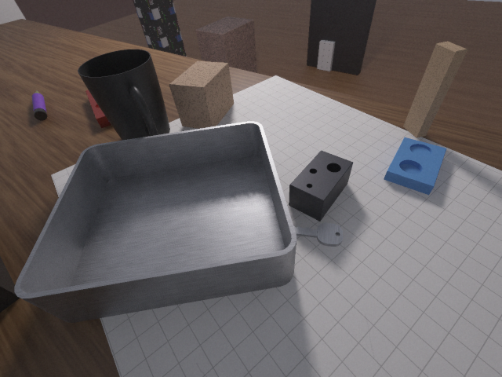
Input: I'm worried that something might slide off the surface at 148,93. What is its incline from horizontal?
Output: 86°
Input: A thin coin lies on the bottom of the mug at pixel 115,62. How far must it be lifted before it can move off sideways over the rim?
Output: 9.8 cm
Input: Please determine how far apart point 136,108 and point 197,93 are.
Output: 7.6 cm
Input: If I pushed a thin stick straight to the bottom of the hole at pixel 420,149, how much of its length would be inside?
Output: 0.3 cm
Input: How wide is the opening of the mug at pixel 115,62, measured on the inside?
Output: 8.1 cm
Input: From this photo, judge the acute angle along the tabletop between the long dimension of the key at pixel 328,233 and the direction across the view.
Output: 11°
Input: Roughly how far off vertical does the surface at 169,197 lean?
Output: 90°
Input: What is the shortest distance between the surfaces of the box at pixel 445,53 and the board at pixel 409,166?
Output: 2.2 cm
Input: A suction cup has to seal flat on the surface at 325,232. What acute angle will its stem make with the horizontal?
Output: 90°
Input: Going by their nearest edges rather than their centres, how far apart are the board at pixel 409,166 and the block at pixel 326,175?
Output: 3.9 cm
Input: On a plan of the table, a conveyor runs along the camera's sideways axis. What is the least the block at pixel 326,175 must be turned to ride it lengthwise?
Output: 52°
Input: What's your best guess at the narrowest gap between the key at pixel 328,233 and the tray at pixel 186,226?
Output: 0.5 cm
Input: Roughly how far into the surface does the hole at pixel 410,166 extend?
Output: 0.6 cm
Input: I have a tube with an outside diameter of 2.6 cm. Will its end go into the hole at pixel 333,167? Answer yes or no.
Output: no
